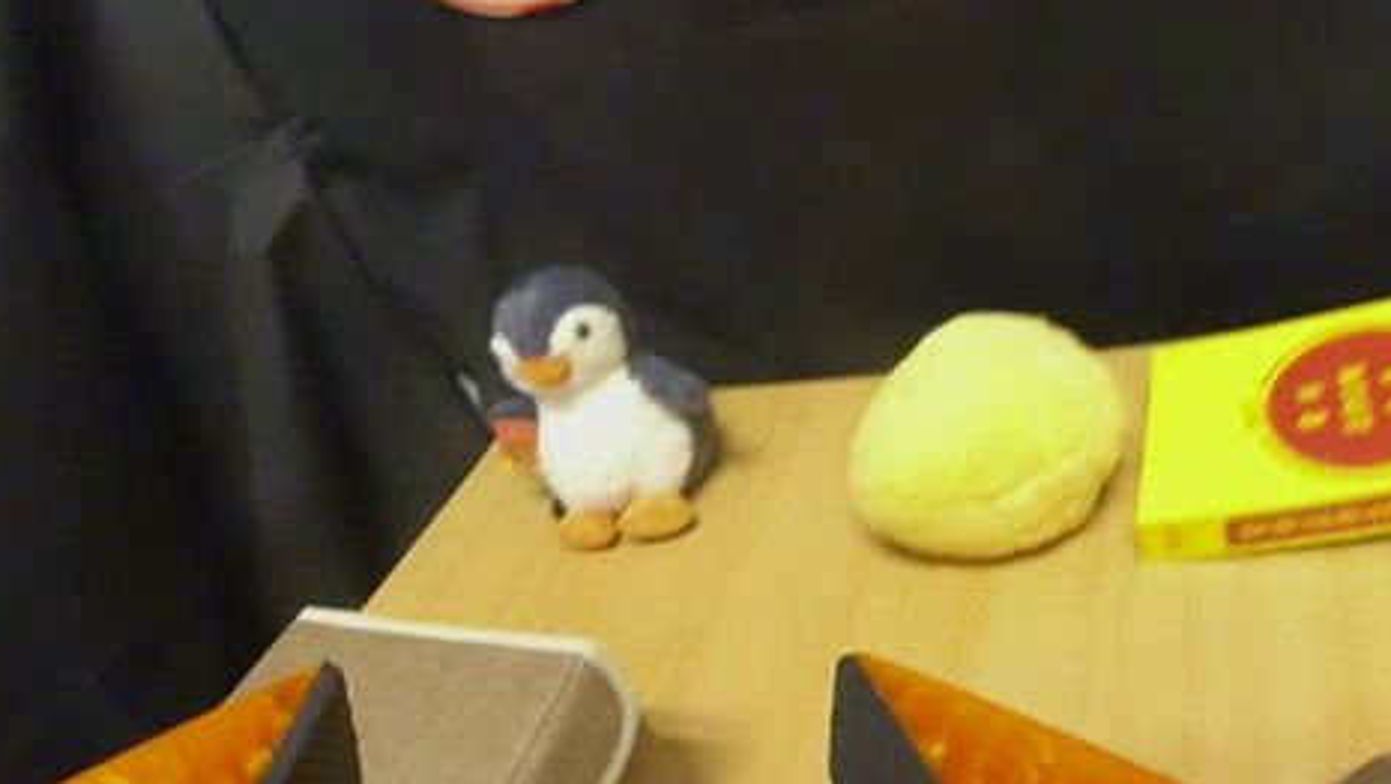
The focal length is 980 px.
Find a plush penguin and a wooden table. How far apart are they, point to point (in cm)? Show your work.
Plush penguin: pixel (599, 402), depth ≈ 70.4 cm
Wooden table: pixel (1338, 683), depth ≈ 35.1 cm
Offset across the image ≈ 40.0 cm
Depth offset = 70.4 − 35.1 = 35.3 cm
Total distance = √(offset across the image² + depth offset²) = √(40.0² + 35.3²) = 53.3 cm
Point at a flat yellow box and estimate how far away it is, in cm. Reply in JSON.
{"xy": [1353, 420], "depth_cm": 45.5}
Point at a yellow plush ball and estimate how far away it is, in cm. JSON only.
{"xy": [988, 435], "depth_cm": 53.4}
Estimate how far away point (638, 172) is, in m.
0.93
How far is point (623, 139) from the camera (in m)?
0.91
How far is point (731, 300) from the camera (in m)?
0.95
